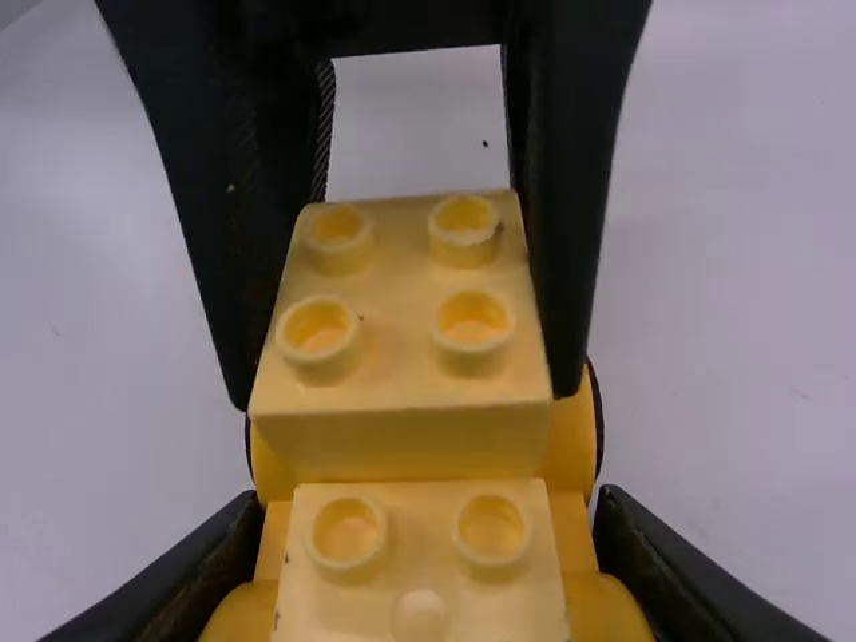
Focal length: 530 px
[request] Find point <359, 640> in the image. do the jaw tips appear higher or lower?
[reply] In the image, the jaw tips appear higher than point <359, 640>.
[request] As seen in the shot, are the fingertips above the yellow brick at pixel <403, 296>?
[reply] No.
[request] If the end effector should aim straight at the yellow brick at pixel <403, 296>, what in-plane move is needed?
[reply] 0.2 in left and 1.9 in up, then it's aligned.
